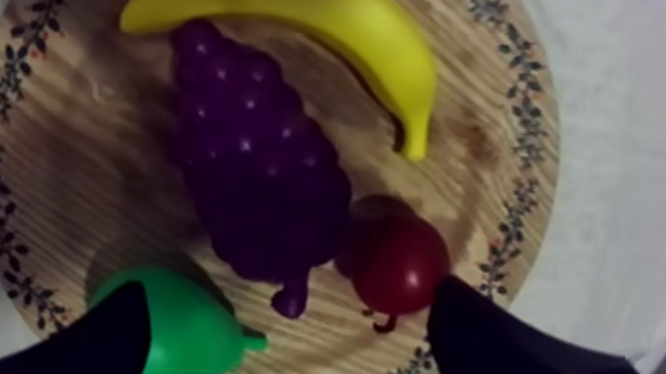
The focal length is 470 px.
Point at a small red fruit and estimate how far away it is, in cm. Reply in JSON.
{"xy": [396, 258], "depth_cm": 20.5}
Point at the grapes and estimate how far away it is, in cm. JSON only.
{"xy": [256, 175], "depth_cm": 18.1}
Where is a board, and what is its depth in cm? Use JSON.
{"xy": [107, 139], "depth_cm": 21.9}
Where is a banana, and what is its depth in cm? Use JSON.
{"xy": [322, 13], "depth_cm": 17.9}
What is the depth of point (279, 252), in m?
0.186
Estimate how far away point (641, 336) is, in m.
0.304
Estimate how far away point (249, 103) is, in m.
0.179
